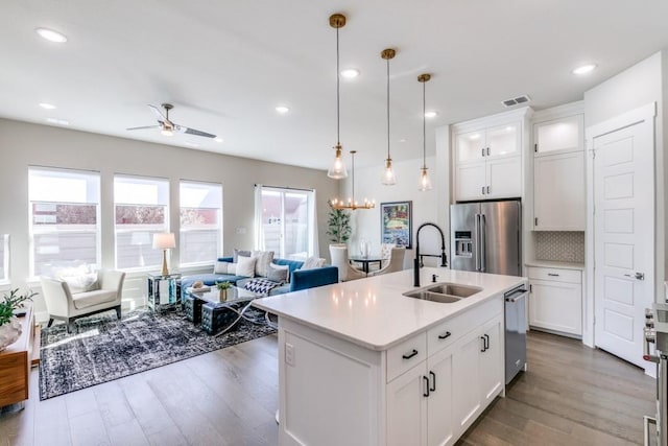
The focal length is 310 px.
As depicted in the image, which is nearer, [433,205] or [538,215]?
[538,215]

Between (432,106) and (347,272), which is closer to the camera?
(432,106)

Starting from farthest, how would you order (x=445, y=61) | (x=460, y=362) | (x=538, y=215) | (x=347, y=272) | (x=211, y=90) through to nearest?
(x=347, y=272) → (x=538, y=215) → (x=211, y=90) → (x=445, y=61) → (x=460, y=362)

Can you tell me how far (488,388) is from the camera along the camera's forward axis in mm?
2342

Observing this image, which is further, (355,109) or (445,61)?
(355,109)

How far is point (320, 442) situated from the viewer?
1.68 m

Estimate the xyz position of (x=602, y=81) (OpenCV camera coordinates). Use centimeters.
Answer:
(286, -150, 330)

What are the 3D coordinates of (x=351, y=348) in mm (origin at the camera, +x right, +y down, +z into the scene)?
(84, 614, 1521)

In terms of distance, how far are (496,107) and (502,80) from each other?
2.53 feet

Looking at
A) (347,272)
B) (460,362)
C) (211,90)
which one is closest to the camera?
(460,362)

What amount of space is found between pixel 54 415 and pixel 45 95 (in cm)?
331

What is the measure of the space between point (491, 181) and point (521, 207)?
55 cm

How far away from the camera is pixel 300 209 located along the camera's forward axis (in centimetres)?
800

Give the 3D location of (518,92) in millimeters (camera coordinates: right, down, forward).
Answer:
(2091, -1481, 3521)

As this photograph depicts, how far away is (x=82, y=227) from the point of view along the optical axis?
4895mm

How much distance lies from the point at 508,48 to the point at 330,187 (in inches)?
242

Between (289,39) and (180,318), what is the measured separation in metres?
4.22

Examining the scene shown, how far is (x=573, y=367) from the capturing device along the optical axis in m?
3.07

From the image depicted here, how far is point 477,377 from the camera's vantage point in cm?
218

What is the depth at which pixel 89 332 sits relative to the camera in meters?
4.08

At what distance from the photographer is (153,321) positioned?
4.59 m

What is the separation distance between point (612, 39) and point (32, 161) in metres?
6.88

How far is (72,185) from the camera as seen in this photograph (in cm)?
483
